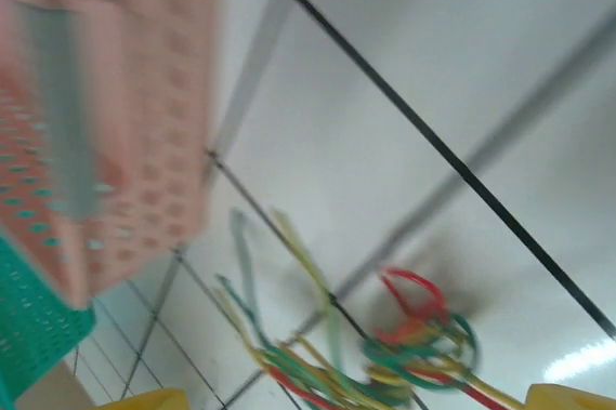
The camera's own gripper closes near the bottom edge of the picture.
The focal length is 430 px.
**how far do the fingers have to go forward to get to the pink basket at [145, 35]
Reply in plain English.**
11.0cm from the fingertips.

**Please say distance from gripper finger tip until the green basket at [41, 329]. Reply in plain English.**
The green basket at [41, 329] is 44.0cm away.

**Test item: indicate whether the pink basket at [145, 35] is located left or right of the gripper. Reply in plain English.**
The answer is left.

